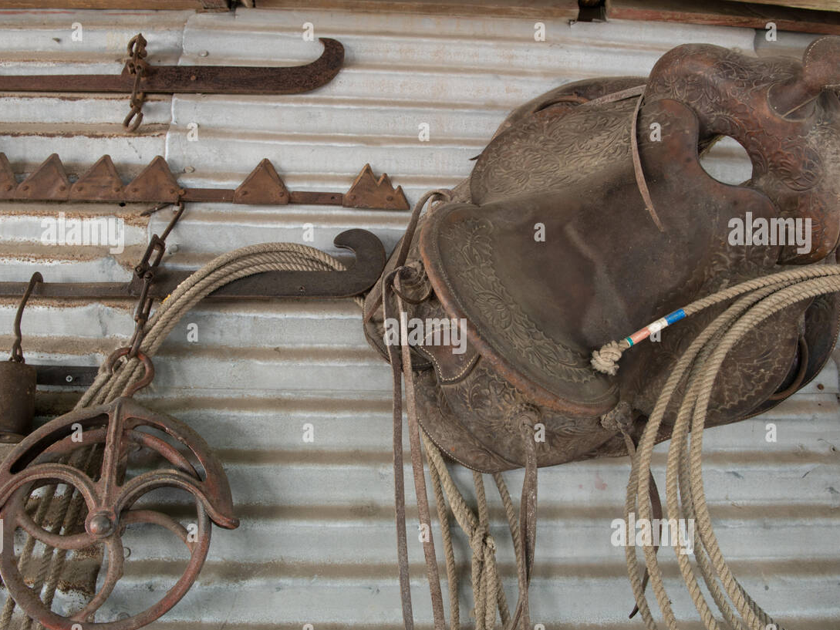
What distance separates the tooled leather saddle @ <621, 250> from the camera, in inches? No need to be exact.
33 in.
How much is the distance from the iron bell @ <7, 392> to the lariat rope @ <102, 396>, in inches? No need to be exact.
5 in.
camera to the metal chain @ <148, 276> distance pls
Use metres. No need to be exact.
1.02 m.
